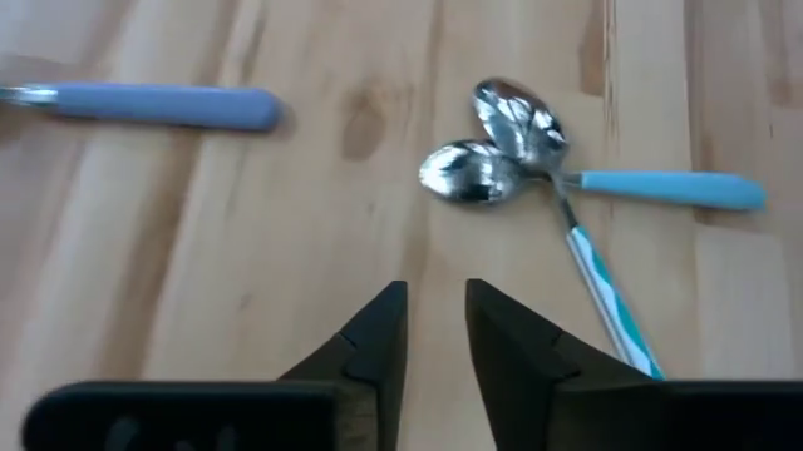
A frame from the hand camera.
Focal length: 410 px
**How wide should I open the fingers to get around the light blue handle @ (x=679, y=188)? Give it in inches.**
0.5 in.

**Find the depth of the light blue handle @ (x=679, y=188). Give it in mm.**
174 mm.

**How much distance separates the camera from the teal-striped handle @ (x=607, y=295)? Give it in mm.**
165 mm.

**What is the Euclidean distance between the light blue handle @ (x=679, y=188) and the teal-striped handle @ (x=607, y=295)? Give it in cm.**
5.8 cm.

